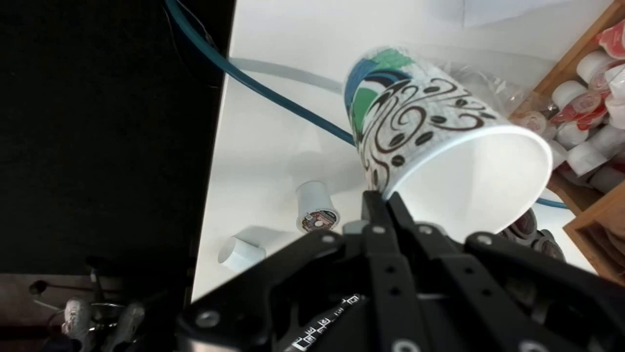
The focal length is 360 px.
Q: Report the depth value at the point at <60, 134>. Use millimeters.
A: 1316 millimeters
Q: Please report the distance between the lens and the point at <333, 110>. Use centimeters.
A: 35.7 centimeters
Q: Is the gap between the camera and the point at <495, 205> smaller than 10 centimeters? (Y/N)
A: N
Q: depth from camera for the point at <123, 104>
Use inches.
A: 49.9 inches
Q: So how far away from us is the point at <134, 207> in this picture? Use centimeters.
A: 162.4 centimeters
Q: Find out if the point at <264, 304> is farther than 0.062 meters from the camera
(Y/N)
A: Y
